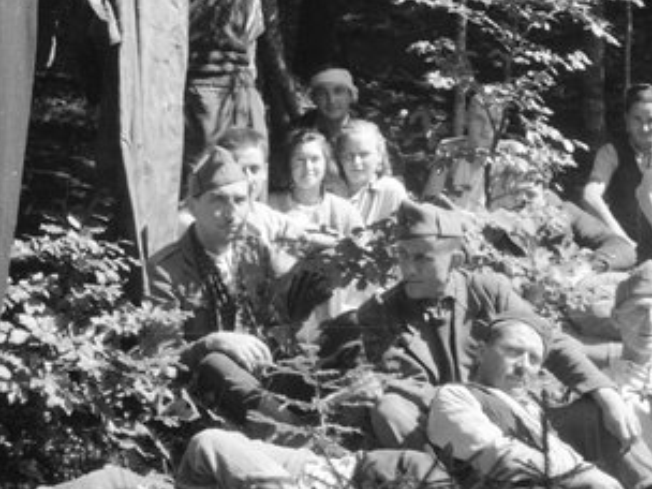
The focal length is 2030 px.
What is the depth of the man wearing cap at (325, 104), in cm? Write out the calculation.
Endpoints: (329, 67), (329, 141)
Actual size ≈ 31.8 cm
Apparent size = 141 − 67 = 74 px
Depth = focal length × actual size ÷ apparent size = 2030 × 31.8 ÷ 74 = 872.4 cm
